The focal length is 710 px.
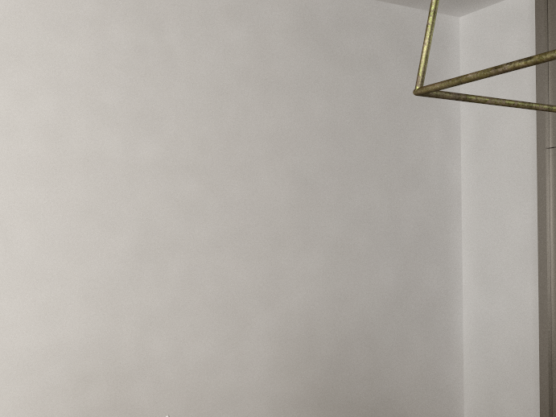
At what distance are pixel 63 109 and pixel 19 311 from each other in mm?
823

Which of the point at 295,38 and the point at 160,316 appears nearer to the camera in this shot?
the point at 160,316

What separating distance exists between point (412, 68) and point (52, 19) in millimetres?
1860

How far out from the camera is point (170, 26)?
10.5 ft

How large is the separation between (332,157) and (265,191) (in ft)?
1.38

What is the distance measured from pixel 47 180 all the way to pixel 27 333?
0.61m

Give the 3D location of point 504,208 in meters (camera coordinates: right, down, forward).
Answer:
(1.20, 0.00, 3.71)

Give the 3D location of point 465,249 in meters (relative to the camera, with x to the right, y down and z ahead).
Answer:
(1.06, 0.23, 3.96)

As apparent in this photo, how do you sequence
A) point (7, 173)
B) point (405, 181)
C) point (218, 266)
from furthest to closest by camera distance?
point (405, 181) → point (218, 266) → point (7, 173)

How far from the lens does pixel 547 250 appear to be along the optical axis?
2803 millimetres

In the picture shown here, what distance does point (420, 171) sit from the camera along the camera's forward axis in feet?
12.7

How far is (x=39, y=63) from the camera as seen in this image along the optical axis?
294 cm

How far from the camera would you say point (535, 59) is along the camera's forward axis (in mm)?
491

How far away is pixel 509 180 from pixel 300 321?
1325 mm

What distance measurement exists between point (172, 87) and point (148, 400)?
1.37 metres

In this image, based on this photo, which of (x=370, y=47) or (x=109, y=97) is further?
(x=370, y=47)

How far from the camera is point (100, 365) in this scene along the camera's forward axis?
3001 mm

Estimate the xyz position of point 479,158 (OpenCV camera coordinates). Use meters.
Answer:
(1.11, -0.27, 3.88)

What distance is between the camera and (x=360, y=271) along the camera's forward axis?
365 centimetres

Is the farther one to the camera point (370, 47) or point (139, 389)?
point (370, 47)

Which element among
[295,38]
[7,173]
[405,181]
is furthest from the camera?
[405,181]

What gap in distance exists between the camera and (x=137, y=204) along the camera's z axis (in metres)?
3.10

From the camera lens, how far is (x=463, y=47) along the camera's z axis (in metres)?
4.01
